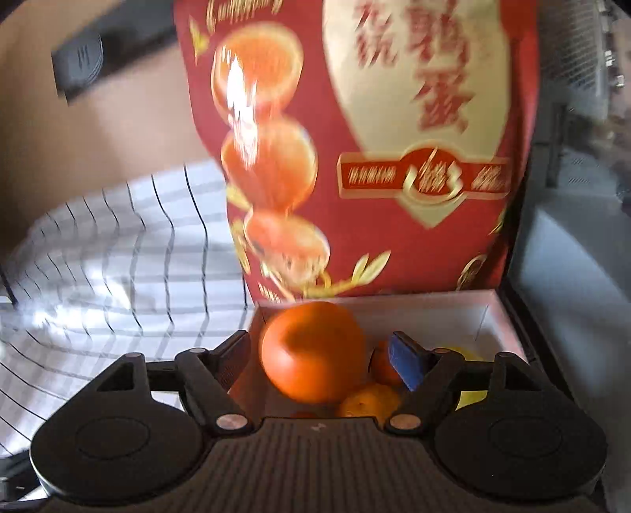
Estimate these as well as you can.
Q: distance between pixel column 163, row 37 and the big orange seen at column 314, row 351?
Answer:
~326 millimetres
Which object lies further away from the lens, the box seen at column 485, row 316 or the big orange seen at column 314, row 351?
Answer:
The box
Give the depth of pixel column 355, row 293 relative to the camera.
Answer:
~231 millimetres
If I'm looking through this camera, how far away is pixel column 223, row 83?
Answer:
~177 millimetres
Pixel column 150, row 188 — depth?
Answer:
~312 millimetres
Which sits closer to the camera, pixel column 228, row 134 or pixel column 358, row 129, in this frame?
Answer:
Pixel column 358, row 129
